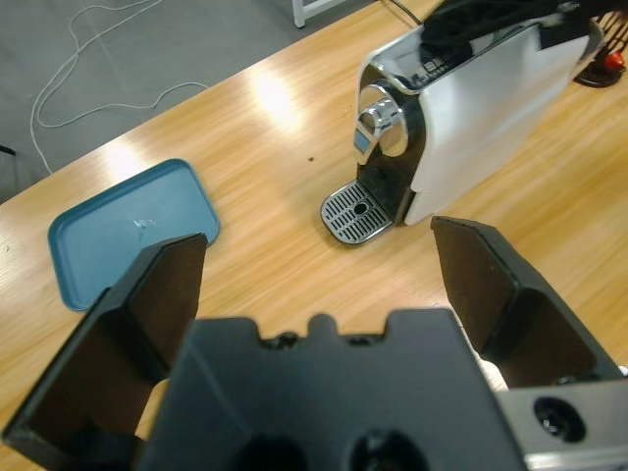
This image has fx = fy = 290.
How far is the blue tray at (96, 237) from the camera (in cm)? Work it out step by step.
Physical span ≈ 23.9 cm
Edges: (55, 271), (204, 192)
Apparent span = √((204 - 55)² + (271 - 192)²) = 169 px
Depth = focal length · physical span / apparent span = 290 · 23.9 / 169 = 41.0 cm
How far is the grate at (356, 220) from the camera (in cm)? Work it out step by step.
Physical span ≈ 8.4 cm
Edges: (337, 190), (369, 239)
Apparent span = √((369 - 337)² + (239 - 190)²) = 59 px
Depth = focal length · physical span / apparent span = 290 · 8.4 / 59 = 41.3 cm
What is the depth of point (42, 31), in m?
1.936
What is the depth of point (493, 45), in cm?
22.1
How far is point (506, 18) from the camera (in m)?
0.188
